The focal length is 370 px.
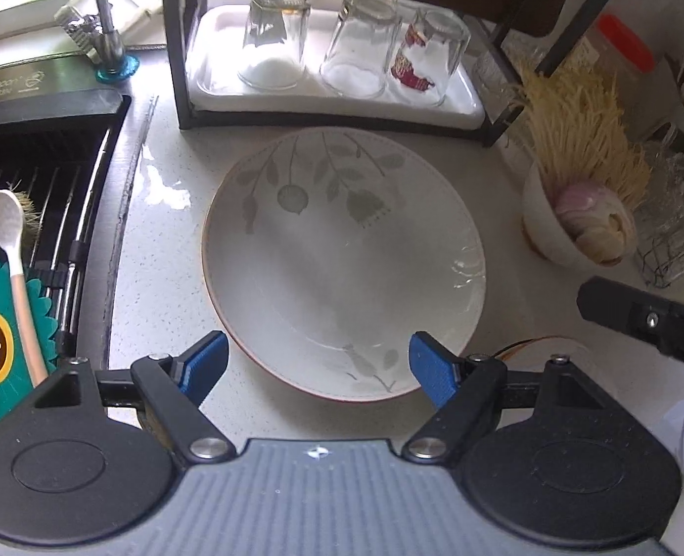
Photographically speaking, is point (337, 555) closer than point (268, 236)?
Yes

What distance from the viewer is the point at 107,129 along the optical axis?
0.253 metres

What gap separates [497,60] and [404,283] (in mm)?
237

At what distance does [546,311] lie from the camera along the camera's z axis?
0.288 meters

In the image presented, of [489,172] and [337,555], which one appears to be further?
[489,172]

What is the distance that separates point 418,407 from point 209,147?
24.0cm

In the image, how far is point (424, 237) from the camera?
0.889 ft

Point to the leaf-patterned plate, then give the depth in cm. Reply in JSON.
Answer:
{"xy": [345, 263], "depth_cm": 25.4}

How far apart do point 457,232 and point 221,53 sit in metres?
0.256

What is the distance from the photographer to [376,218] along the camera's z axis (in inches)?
10.65

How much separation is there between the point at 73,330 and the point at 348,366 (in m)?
0.186

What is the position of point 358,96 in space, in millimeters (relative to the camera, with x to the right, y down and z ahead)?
(16, -156, 297)

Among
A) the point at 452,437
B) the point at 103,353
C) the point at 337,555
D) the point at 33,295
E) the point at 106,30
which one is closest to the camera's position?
the point at 337,555

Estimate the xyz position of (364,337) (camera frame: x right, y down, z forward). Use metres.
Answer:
(0.015, 0.038, 0.241)

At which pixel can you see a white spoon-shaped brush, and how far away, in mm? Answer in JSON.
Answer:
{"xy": [14, 258], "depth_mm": 239}

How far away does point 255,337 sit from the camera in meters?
0.203

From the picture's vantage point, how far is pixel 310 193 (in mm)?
260

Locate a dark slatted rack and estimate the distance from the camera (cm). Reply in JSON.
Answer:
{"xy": [39, 179], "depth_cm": 27.9}

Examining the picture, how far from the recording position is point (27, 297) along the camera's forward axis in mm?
243

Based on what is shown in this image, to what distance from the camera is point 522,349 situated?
0.215 metres
